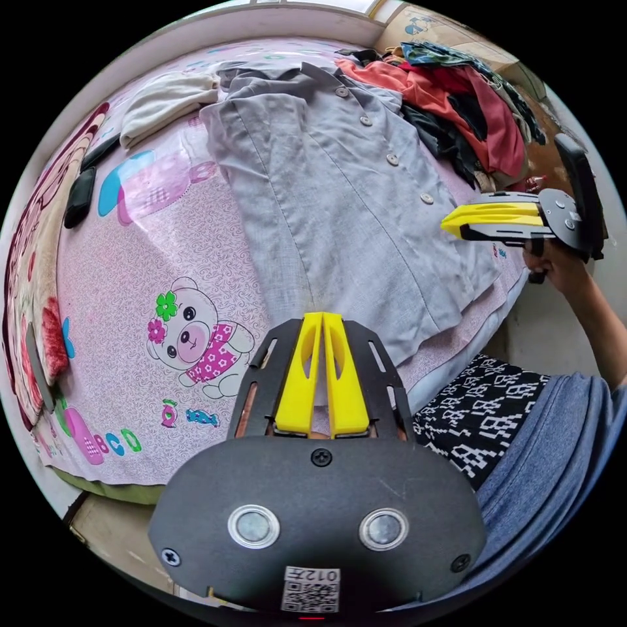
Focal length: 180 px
Input: Report the depth value at the point at (377, 176).
Output: around 20.6 cm
Input: Report the depth value at the point at (240, 354).
Output: around 17.4 cm
Input: Report the depth value at the point at (353, 251).
Output: around 19.3 cm
Input: Report the depth value at the point at (403, 413).
Output: around 6.5 cm
Input: Report the depth value at the point at (280, 357).
Output: around 8.8 cm
Input: Report the depth value at the point at (269, 413).
Output: around 6.4 cm
Input: does the point at (408, 335) exceed 8.4 cm in distance from the camera
(yes/no)
Output: yes
Input: distance the point at (280, 357) and the point at (269, 413)
Output: around 2.9 cm
